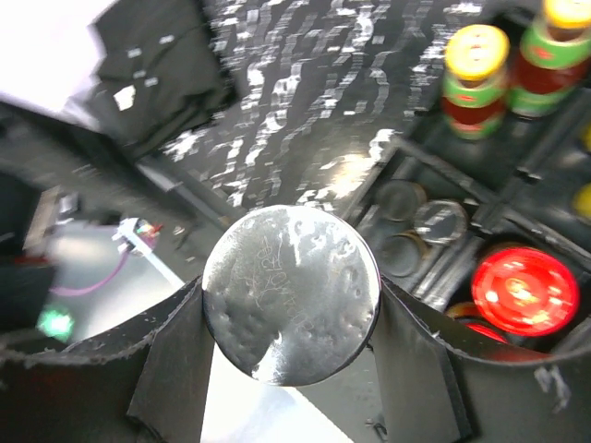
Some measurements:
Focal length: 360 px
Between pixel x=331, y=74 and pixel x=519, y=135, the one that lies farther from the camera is pixel x=331, y=74.
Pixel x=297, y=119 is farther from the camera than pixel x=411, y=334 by forty-two centimetres.
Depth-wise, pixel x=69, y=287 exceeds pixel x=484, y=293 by forty-four centimetres.
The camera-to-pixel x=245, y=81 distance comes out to fifty-four centimetres.
